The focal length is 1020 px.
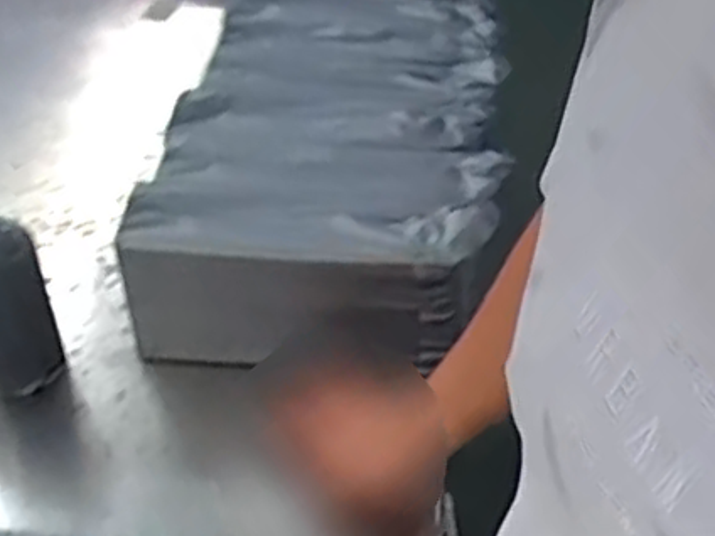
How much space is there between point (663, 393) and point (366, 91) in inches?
32.89

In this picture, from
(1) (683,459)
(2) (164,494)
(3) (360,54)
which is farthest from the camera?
(3) (360,54)

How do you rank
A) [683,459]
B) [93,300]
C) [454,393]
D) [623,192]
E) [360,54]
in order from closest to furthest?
[683,459]
[623,192]
[454,393]
[93,300]
[360,54]

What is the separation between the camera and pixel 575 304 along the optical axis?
1.068 ft

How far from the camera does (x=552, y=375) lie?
1.110 feet

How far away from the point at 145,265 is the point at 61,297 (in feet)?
0.576

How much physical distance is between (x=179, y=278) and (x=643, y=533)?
0.627 m

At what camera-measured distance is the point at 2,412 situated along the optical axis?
35.06 inches

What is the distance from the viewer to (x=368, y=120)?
102.9 cm

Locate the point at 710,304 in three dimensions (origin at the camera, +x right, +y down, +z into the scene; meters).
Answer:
(0.092, 0.009, 0.263)

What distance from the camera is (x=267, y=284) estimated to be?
34.84 inches

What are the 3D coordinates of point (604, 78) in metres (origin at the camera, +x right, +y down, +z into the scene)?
(0.082, -0.063, 0.342)

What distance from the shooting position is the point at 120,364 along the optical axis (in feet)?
3.067

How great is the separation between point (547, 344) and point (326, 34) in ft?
2.943

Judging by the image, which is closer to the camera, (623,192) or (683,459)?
(683,459)

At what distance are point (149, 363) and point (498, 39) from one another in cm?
54.5

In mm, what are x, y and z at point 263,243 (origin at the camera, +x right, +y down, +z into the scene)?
(-79, -20, 863)

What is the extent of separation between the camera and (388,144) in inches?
39.26

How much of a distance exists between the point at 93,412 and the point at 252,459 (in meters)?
0.152

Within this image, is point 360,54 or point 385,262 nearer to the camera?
point 385,262

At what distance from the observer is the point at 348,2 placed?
127.4 cm

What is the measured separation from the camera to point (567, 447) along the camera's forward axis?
32.7cm

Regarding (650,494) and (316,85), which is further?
(316,85)
